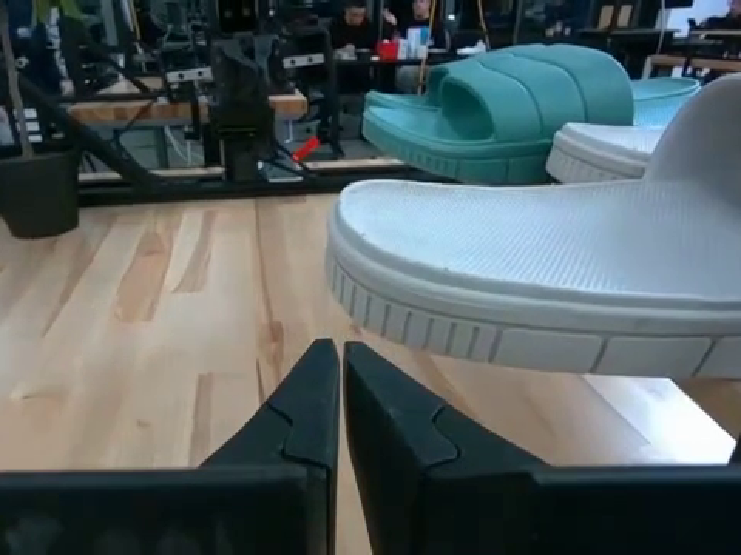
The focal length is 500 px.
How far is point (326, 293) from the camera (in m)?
0.48
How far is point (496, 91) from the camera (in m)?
0.29
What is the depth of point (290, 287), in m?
0.49
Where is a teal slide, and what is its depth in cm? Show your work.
Position in the image: (524, 90)
Edge pixels: (365, 114), (633, 114)
Span in the image = 633 - 365 = 268 px
Physical span: about 15.3 cm
Depth = focal length * physical span / span in the image = 500 * 15.3 / 268 = 28.5 cm
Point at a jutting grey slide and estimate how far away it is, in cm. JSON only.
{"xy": [625, 278], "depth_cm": 12.7}
